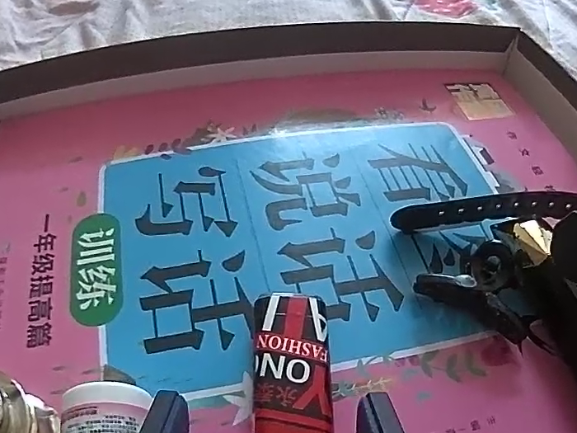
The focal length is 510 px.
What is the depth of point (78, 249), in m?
0.18
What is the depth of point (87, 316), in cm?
16.7
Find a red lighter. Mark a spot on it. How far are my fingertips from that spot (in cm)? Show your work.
Where the fingertips would meet: pixel (276, 407), depth ≈ 13.1 cm
Red lighter: pixel (292, 361), depth ≈ 14.7 cm
Ahead = object depth - fingertip depth = 14.7 - 13.1 = 1.6 cm
Right of the fingertips ≈ 0.5 cm
Down from the fingertips ≈ -1.0 cm
Straight-line distance = √(ahead² + right² + down²) = √(1.6² + 0.5² + (-1.0)²) = 2.0 cm
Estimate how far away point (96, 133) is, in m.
0.22
